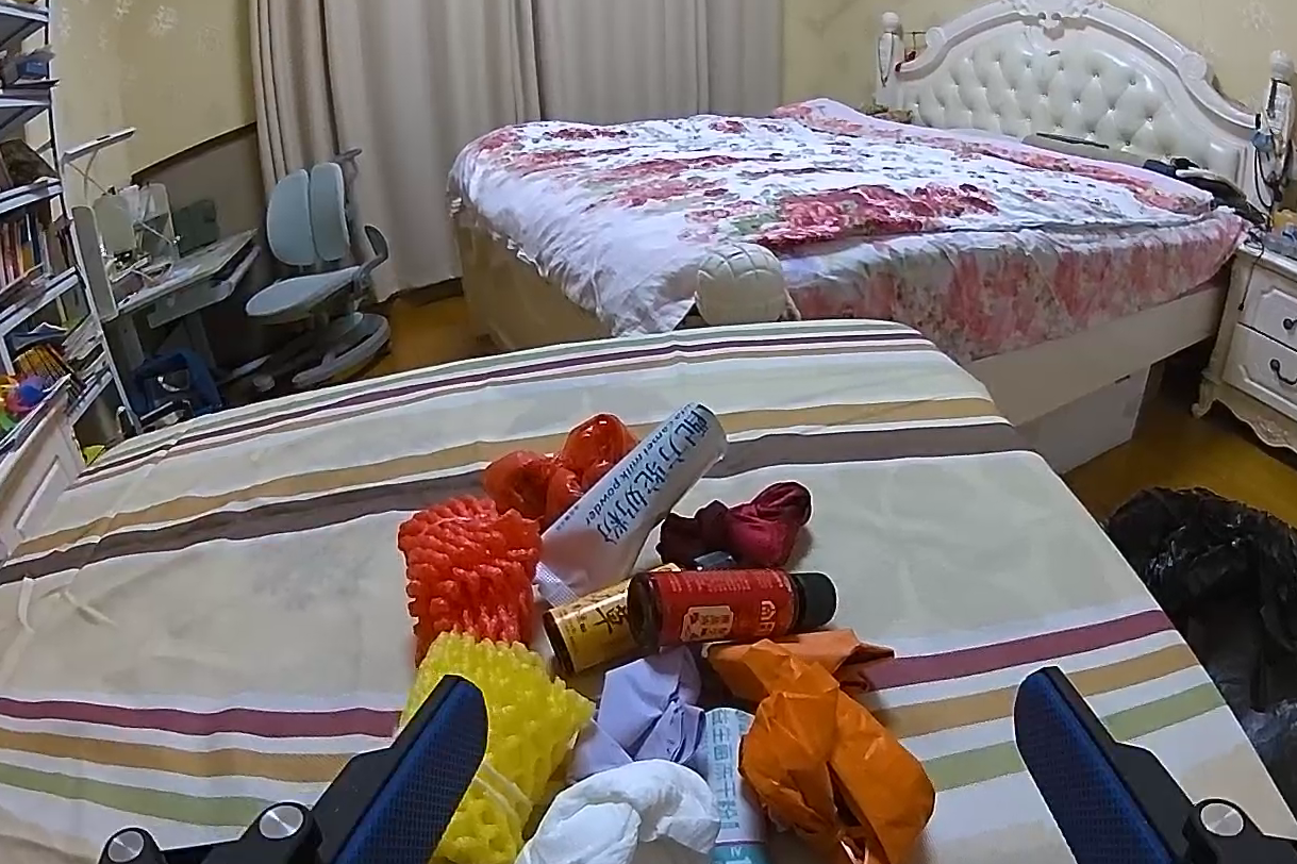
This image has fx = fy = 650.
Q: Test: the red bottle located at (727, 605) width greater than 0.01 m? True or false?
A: True
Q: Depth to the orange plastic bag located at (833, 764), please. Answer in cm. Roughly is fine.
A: That's 15 cm.
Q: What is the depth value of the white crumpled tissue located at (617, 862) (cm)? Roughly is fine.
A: The camera is 12 cm from the white crumpled tissue located at (617, 862).
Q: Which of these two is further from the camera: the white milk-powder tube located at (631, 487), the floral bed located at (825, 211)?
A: The floral bed is more distant.
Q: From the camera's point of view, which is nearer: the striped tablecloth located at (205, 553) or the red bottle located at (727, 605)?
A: The red bottle, it seems.
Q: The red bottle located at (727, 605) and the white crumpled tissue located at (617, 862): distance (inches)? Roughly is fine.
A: That's roughly 4 in.
